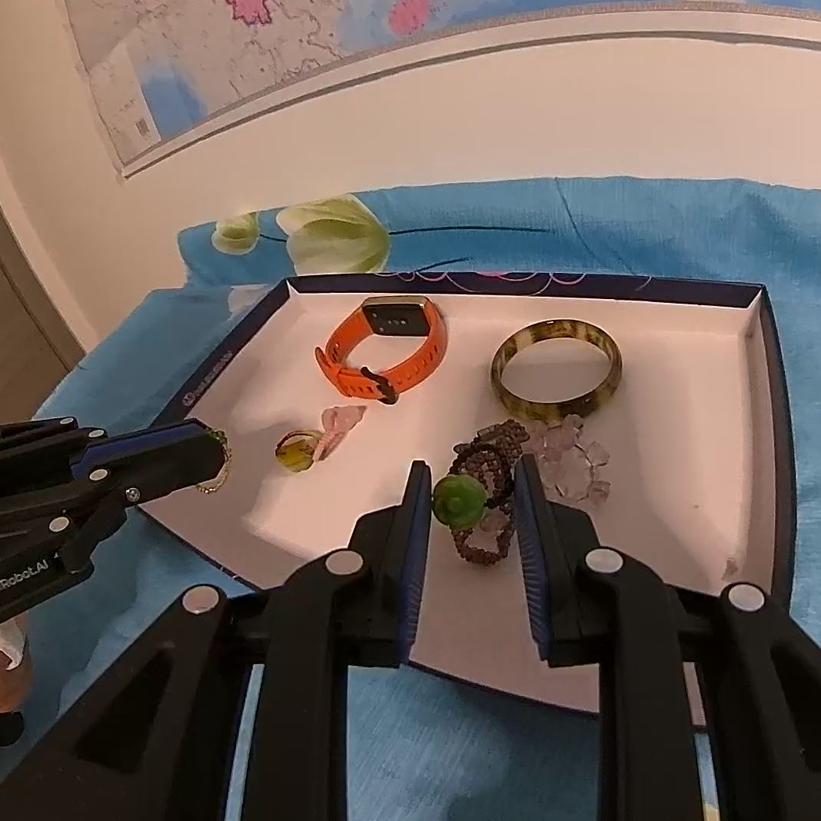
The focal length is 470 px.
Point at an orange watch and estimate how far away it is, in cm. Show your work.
Pixel: (387, 314)
Endpoints: (340, 392), (432, 303)
Size in the image = sqrt((432 - 340)**2 + (392 - 303)**2) = 128 px
Actual size ~ 6.8 cm
Distance from the camera = focal length * actual size / size in the image = 470 * 6.8 / 128 = 25.0 cm
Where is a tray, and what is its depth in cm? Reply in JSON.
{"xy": [695, 428], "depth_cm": 17.9}
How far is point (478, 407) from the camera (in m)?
0.218
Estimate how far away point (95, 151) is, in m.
0.479
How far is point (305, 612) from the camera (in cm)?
6.4
